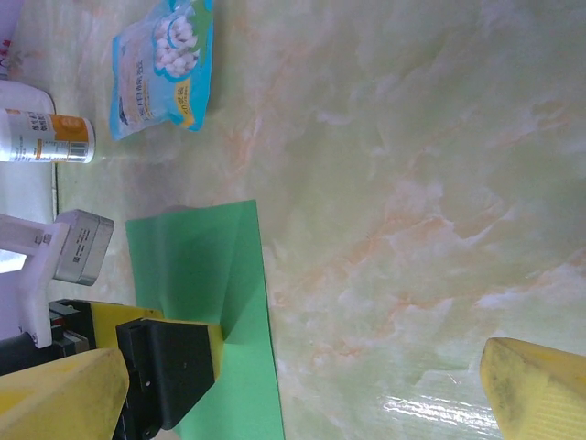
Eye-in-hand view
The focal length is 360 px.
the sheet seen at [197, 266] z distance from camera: 0.269 meters.
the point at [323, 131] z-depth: 0.177 meters.
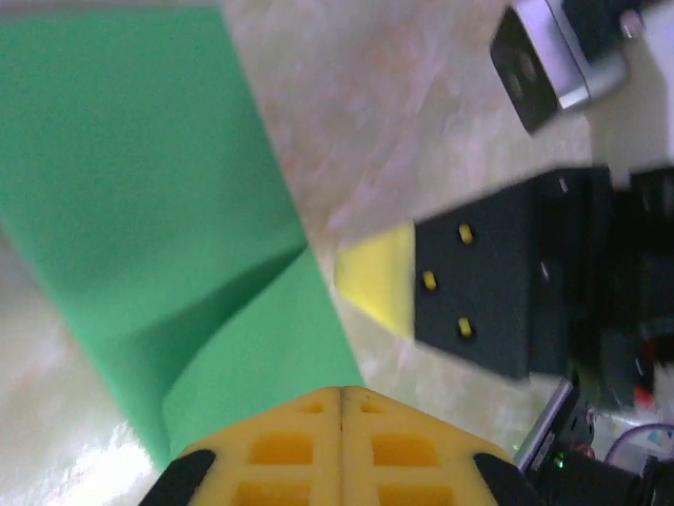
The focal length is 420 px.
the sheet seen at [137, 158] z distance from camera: 0.140 meters.
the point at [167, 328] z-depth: 0.149 meters.
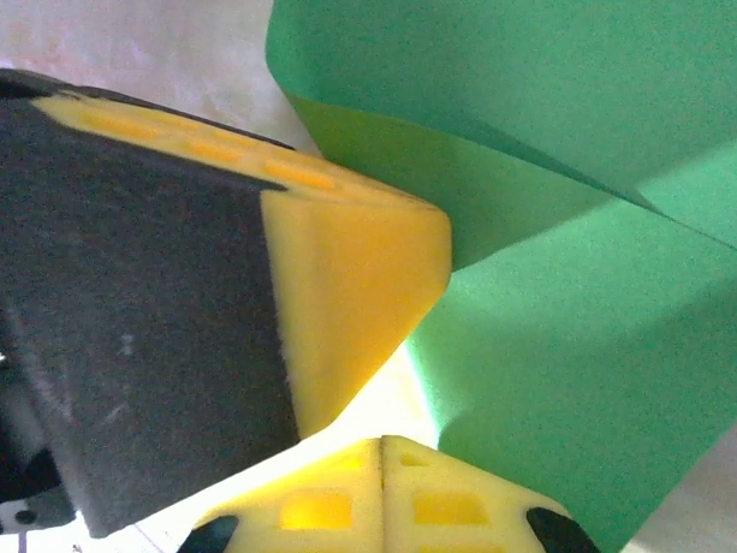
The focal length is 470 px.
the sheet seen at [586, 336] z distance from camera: 0.078 meters.
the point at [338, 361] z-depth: 0.062 meters.
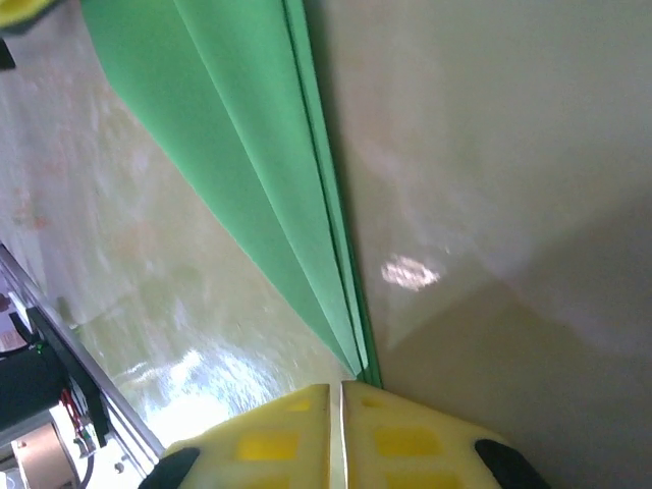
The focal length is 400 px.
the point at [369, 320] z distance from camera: 0.082 meters.
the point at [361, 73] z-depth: 0.066 meters.
